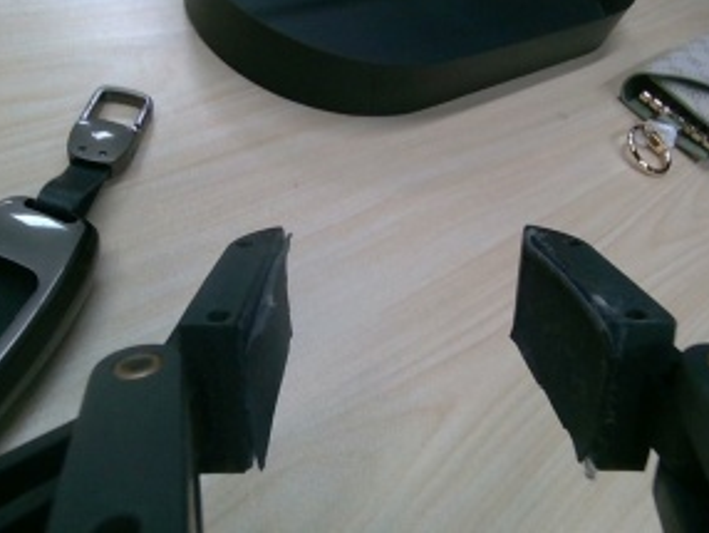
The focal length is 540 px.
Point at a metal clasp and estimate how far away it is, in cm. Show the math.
Pixel: (105, 140)
Endpoints: (81, 114), (137, 140)
Apparent size = sqrt((137 - 81)**2 + (140 - 114)**2) = 62 px
True size ~ 2.3 cm
Distance = focal length * true size / apparent size = 540 * 2.3 / 62 = 20.0 cm
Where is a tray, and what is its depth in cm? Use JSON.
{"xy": [373, 26], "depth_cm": 28.0}
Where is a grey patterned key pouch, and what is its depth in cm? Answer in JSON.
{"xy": [697, 90], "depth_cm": 29.3}
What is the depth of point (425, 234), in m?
0.21
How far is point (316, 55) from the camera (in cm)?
21.3
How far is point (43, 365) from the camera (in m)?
0.15
